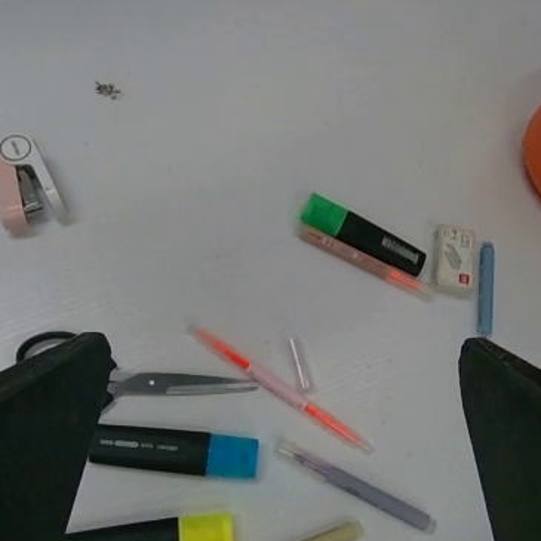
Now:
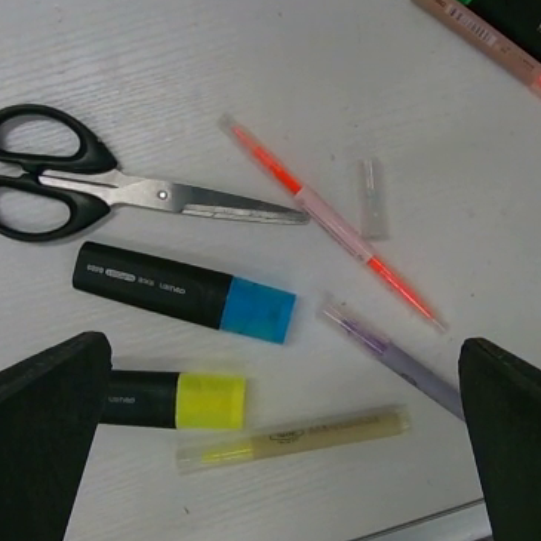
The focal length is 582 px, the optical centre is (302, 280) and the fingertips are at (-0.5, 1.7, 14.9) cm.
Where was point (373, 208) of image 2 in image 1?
[301, 371]
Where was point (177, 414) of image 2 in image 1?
out of view
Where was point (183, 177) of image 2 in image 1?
[164, 368]
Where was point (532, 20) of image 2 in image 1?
[377, 240]
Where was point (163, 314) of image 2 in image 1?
[162, 471]
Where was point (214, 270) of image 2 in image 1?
[195, 431]
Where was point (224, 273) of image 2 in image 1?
[204, 432]
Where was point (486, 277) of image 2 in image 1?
[390, 408]
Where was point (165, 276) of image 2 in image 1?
[160, 439]
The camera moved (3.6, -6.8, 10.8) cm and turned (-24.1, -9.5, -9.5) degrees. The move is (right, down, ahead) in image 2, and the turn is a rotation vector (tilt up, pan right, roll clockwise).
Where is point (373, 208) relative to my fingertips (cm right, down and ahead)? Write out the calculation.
In image 1: (301, 371)
Lens distortion: small
Without the rotation = (301, 371) rotated by (24.1, 9.5, 9.5) degrees = (406, 129)
Parallax in y = 129 - 208 = -79 px
Pixels from centre = 129 - 280 = -151 px
Depth = (focal length * move down - pixels from centre * move ahead) / parallax = (582 * (-6.8) - (-151) * 10.8) / (-79) = (-3957.6 - (-1630.8)) / (-79) = -2326.8 / (-79) = 29.5 cm
Right of the camera = (x - centre x) * depth / focal length = (373 - 302) * 29.5 / 582 = 3.6 cm
Down from the camera = (y - centre y) * depth / focal length = (208 - 280) * 29.5 / 582 = -3.6 cm
Offset = (right, down, depth) - fingertips = (3.6, -3.6, 29.5) - (-0.5, 1.7, 14.9) = (4.1, -5.3, 14.6) cm
Would closing now pinch that exact spot? no
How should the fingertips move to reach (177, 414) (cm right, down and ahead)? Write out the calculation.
In image 1: out of view, so can't triangulate
Depth by eye: about 27.5 cm
Right of the camera = (x - centre x) * depth / focal length = (177 - 302) * 27.5 / 582 = -5.9 cm
Down from the camera = (y - centre y) * depth / focal length = (414 - 280) * 27.5 / 582 = 6.3 cm
Offset = (right, down, depth) - fingertips = (-5.9, 6.3, 27.5) - (-0.5, 1.7, 14.9) = (-5.4, 4.6, 12.6) cm
Would closing now pinch that exact spot? no
